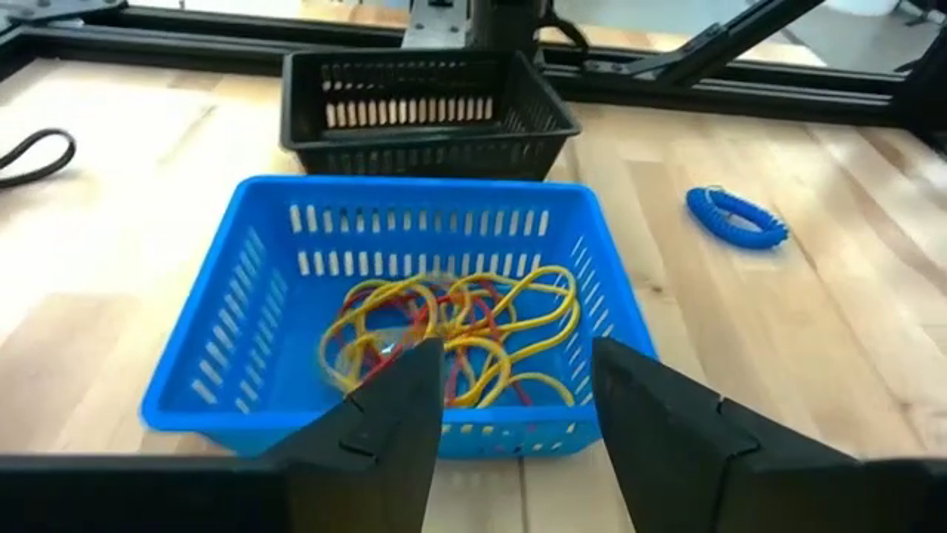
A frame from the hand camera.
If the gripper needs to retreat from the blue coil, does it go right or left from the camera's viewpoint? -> left
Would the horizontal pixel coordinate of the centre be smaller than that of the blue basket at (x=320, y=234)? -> no
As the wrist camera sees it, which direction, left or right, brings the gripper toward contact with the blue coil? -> right
